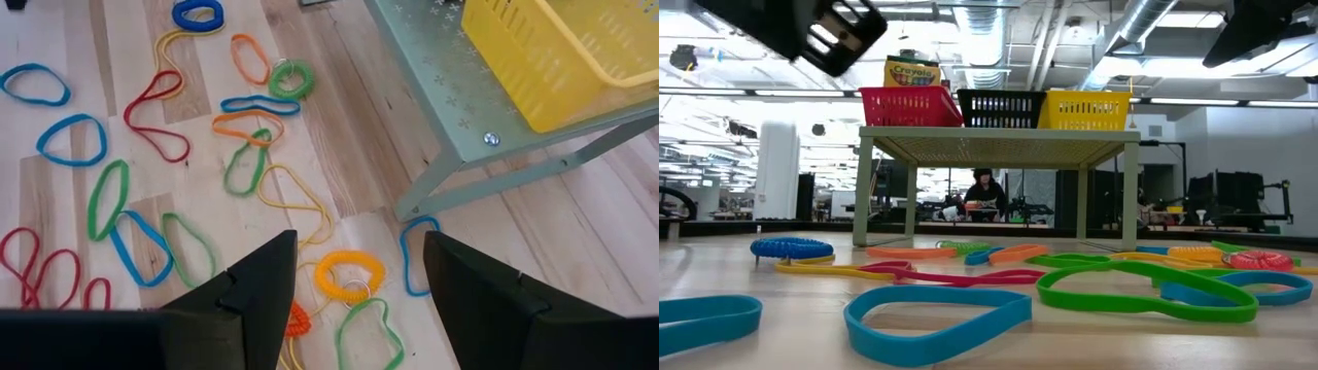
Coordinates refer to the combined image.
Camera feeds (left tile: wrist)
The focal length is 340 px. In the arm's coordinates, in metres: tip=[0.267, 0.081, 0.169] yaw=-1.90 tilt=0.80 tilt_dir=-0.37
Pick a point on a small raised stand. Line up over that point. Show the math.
Small raised stand: pixel (464, 122)
Going straight down, the gripper lands at: (333, 303)
Offset right in the picture ≈ 0.066 m
Offset up in the picture ≈ 0.084 m
Picture right, in the arm's axes = (cos(yaw), sin(yaw)) = (cos(-1.90), sin(-1.90)) = (-0.323, -0.946)
Picture up, in the arm's axes = (-sin(yaw), cos(yaw)) = (0.946, -0.323)
Move = offset right * picture right + offset up * picture up = 0.066 * (-0.323, -0.946) + 0.084 * (0.946, -0.323) = (0.058, -0.090) m
New position = tip + move = (0.267, 0.081) + (0.058, -0.090) = (0.325, -0.009) m
Distance to move = sqrt(0.058^2 + (-0.090)^2) = 0.107 m
Lined up before the move (within 0.02 m)? 0.107 >= 0.02, so no
